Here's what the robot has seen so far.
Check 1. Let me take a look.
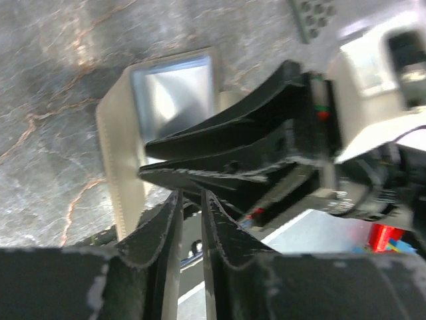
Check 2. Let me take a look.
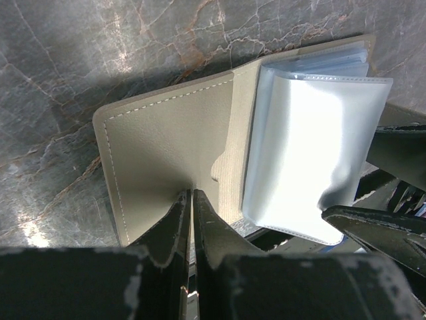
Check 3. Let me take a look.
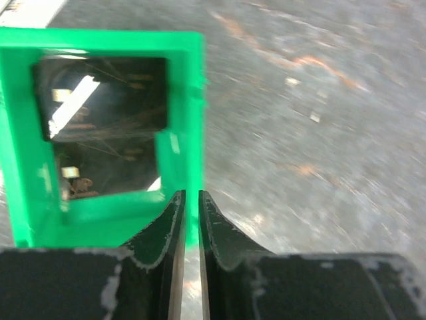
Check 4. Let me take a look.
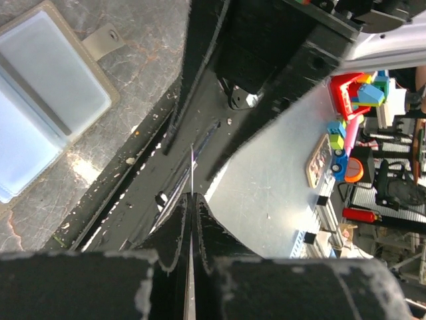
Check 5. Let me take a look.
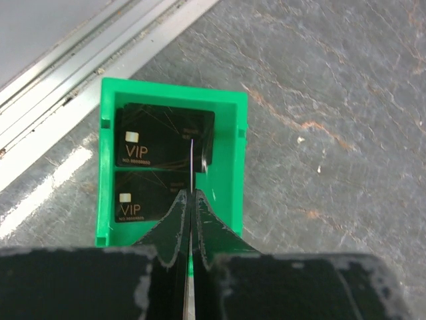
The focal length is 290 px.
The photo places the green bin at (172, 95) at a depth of 22.6 centimeters.
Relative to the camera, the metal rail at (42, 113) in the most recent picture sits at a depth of 27.2 centimeters.
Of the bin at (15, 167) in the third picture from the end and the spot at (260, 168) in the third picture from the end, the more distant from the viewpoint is the spot at (260, 168) in the third picture from the end.
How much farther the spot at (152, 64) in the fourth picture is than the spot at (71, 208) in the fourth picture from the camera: 6.2 centimeters.
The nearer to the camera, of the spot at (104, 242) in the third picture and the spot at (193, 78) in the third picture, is the spot at (193, 78) in the third picture.
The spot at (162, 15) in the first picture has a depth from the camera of 20.3 centimeters.
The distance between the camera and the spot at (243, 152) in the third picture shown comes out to 28.9 centimeters.
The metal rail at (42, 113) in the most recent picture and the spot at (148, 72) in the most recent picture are 11.2 centimeters apart.
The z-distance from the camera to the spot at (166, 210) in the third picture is 11.3 centimeters.
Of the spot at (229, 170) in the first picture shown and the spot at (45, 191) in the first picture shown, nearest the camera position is the spot at (229, 170) in the first picture shown.
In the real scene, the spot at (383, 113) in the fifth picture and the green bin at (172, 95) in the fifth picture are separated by 31.9 centimeters, point to point.
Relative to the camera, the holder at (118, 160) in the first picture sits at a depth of 18.9 centimeters.
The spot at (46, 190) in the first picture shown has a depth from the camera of 19.8 centimeters.
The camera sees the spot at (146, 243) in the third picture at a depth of 8.0 centimeters.
